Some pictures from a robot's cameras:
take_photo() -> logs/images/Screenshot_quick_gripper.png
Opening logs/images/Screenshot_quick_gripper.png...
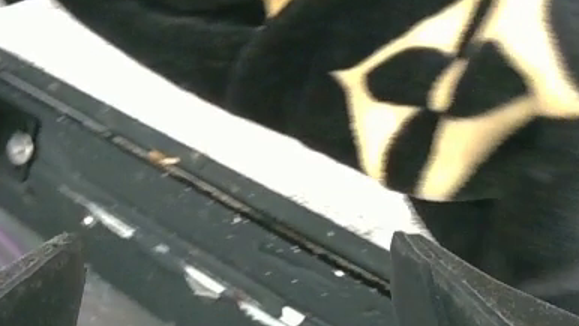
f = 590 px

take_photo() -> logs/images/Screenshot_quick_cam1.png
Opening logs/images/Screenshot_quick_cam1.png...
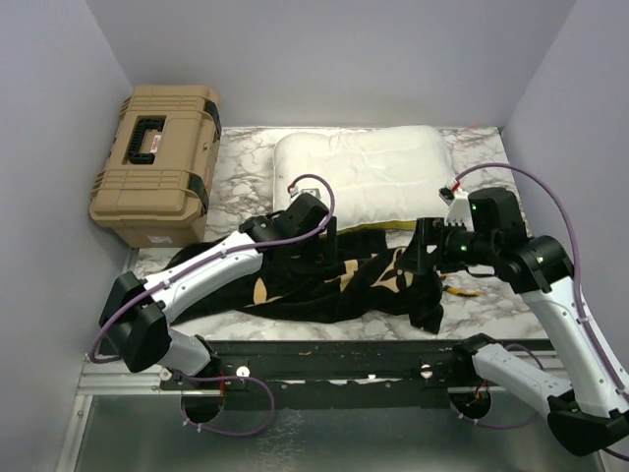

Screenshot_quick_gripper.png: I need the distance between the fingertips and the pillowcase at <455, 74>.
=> 0.128 meters
